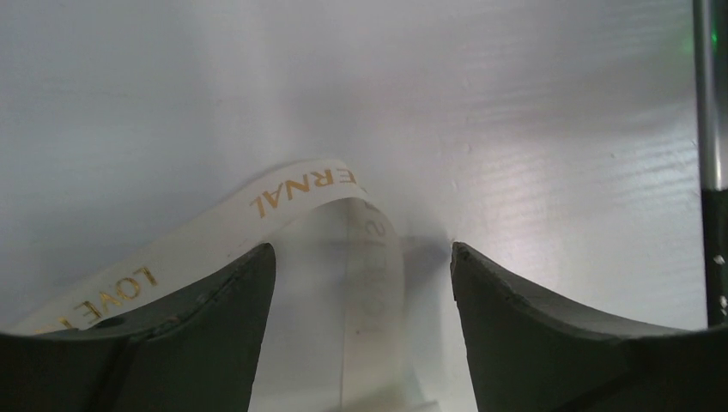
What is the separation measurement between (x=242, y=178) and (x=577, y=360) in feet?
0.41

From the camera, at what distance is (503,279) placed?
0.340 feet

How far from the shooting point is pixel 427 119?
14.6 centimetres

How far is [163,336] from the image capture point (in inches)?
2.67

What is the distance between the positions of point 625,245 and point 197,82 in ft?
0.61

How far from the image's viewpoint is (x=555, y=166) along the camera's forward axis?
0.493 ft

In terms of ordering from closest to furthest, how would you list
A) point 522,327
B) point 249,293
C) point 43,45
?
point 522,327
point 249,293
point 43,45

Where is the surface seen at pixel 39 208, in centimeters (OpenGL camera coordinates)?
(-12.9, 0.0, -14.4)

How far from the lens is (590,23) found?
0.14 meters

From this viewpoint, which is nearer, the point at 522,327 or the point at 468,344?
the point at 522,327

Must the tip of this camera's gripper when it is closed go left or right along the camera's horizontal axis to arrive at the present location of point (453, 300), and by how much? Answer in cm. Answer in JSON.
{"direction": "right", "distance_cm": 3.9}

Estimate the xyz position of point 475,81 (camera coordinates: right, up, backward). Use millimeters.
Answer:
(43, 50, -145)

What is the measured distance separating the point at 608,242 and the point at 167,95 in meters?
0.19

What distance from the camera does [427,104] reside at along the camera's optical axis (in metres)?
0.14

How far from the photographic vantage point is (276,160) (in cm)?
14.6

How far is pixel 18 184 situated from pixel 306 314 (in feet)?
0.41

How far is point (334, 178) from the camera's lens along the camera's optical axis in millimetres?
146

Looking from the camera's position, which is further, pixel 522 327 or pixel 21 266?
pixel 21 266

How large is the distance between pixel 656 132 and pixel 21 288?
0.873 ft

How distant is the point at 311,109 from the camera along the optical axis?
0.14 m

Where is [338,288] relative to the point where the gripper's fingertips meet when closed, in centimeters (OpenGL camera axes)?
(-1.0, -1.6, -0.3)

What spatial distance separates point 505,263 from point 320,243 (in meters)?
0.08

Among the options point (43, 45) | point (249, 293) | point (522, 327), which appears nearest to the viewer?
point (522, 327)

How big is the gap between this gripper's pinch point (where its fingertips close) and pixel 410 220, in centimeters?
2.4

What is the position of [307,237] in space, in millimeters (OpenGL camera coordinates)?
(-23, -12, -150)

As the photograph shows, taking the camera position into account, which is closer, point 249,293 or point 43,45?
point 249,293

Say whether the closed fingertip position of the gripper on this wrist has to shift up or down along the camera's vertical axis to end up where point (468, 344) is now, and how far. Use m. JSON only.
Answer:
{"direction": "down", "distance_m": 0.029}
